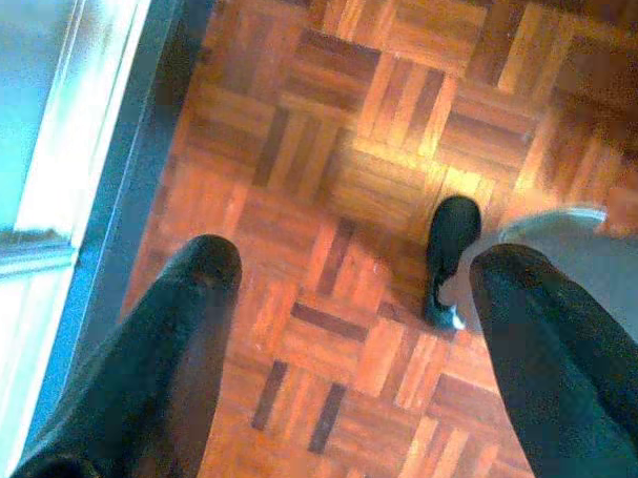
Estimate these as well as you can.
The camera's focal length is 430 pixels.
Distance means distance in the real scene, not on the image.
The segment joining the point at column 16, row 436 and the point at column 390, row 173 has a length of 27 in.
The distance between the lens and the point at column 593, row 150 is 23 in.
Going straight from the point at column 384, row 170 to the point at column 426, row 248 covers 5 in.
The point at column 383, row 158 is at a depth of 25 in.
